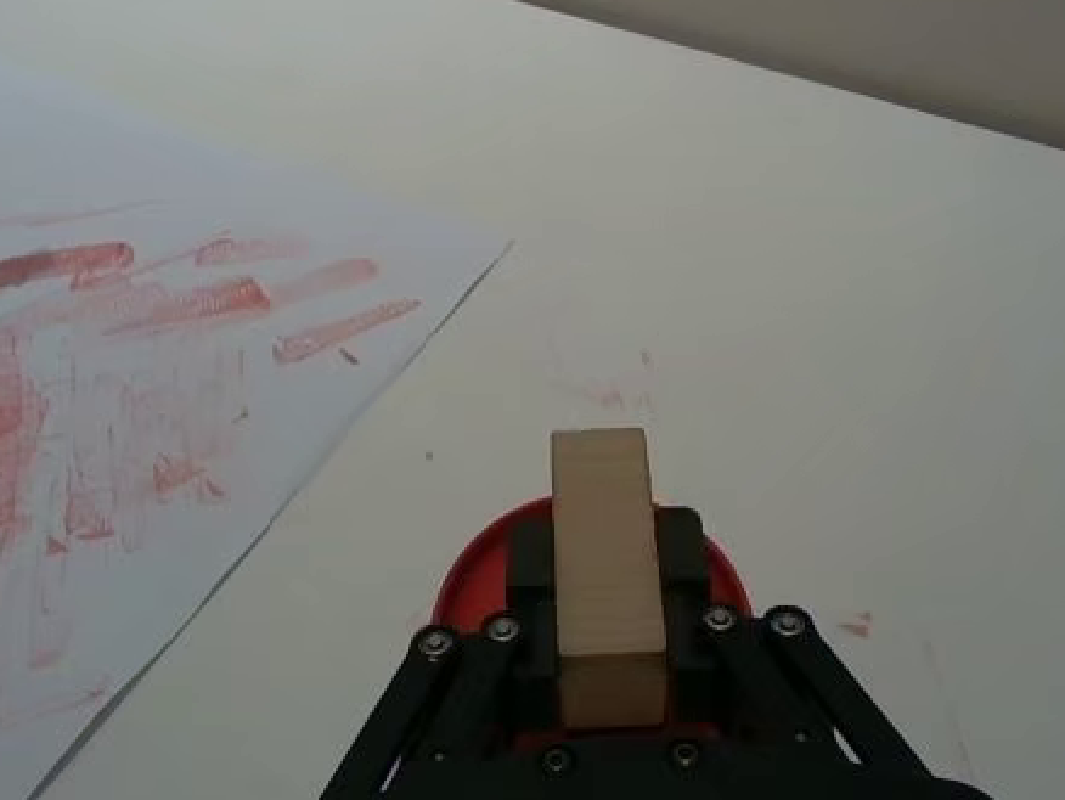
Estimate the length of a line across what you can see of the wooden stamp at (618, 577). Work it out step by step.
True size ≈ 1.7 cm
Edges: (552, 581), (659, 576)
Apparent size = √((659 − 552)² + (581 − 576)²) = 107 px
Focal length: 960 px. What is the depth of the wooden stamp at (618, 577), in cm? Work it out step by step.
Depth = focal length × true size ÷ apparent size = 960 × 1.7 ÷ 107 = 15.3 cm
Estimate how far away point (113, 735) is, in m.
0.181
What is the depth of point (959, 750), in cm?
18.6
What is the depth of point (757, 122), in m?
0.350
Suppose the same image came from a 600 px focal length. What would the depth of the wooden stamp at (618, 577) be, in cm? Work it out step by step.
Depth = focal length × true size ÷ apparent size = 600 × 1.7 ÷ 107 = 9.5 cm
